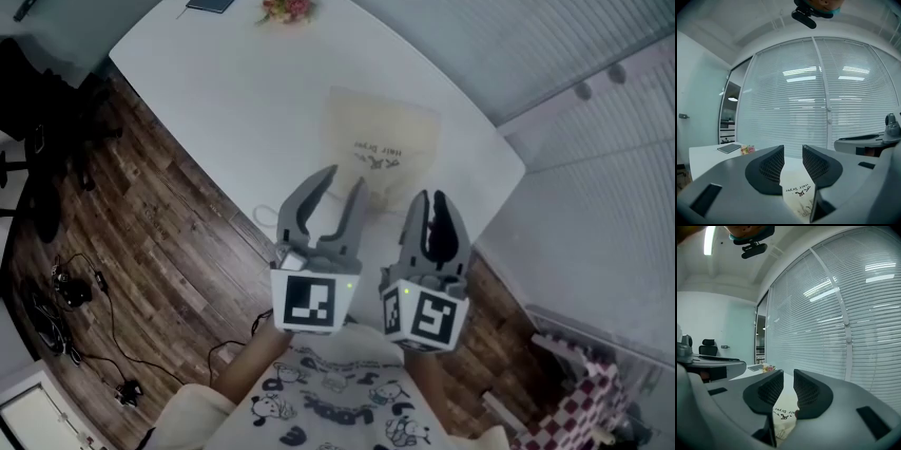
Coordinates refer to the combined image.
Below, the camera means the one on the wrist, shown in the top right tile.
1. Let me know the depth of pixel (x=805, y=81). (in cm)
60.8 centimetres or so.
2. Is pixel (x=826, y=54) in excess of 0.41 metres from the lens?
Yes
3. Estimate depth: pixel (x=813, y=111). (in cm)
Its depth is about 53.6 centimetres.
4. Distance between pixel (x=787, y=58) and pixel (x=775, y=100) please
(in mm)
Roughly 617 millimetres in a straight line.
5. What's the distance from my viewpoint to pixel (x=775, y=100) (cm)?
I'd say 67.5 centimetres.
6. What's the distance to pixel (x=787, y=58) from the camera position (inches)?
The depth is 29.4 inches.
